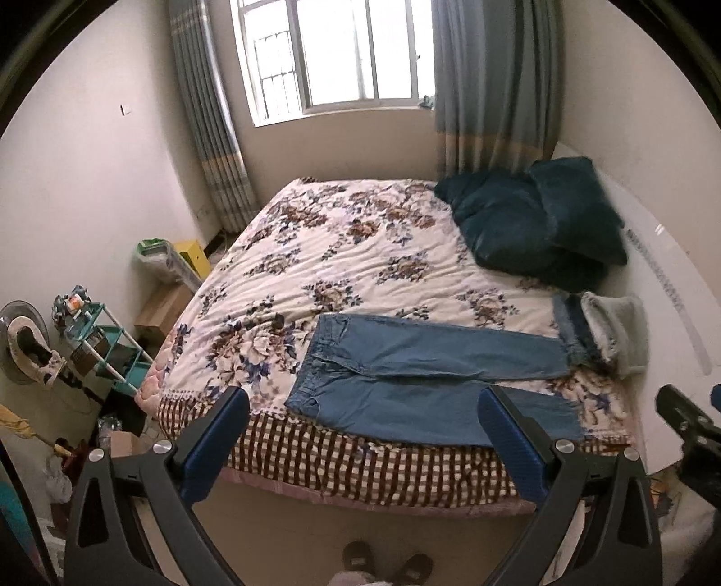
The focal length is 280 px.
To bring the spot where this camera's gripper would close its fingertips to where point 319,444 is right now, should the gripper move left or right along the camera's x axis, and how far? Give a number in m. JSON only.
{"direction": "left", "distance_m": 0.105}

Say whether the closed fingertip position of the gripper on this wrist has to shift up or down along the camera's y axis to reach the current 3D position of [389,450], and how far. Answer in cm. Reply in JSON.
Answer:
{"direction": "down", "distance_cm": 31.5}

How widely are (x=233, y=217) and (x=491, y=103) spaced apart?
7.406ft

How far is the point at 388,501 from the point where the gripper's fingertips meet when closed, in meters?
0.587

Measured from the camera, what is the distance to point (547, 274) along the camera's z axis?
0.931m

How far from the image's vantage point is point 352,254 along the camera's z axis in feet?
3.815

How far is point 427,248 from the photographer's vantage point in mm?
1155

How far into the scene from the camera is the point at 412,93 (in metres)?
1.493

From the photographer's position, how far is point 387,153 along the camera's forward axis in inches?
69.48

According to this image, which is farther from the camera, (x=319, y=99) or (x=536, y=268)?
(x=319, y=99)

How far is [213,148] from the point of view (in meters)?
1.760

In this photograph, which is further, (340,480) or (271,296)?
(271,296)

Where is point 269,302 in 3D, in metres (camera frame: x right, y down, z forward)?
(-0.342, -0.013, 0.999)

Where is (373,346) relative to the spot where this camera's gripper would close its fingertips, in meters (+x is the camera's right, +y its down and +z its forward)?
(0.037, 0.089, 0.702)

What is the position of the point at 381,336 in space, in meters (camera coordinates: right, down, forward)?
(0.062, 0.094, 0.859)

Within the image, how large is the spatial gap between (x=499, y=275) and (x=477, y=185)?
57.8 centimetres

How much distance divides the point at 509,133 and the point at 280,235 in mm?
1589

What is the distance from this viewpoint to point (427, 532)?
75.9cm

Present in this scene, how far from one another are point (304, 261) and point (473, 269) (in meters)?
0.699

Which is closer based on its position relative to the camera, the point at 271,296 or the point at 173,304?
the point at 271,296

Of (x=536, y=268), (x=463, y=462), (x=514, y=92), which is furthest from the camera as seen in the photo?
(x=514, y=92)

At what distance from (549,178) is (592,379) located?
0.910 meters

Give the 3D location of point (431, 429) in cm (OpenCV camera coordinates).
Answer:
(17.4, 31.1, 63.7)

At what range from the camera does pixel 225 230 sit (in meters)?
2.361

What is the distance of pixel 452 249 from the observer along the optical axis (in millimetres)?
1140

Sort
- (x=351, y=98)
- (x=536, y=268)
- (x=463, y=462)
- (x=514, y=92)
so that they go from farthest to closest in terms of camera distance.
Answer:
(x=351, y=98)
(x=514, y=92)
(x=536, y=268)
(x=463, y=462)

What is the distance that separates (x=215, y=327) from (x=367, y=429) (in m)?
0.671
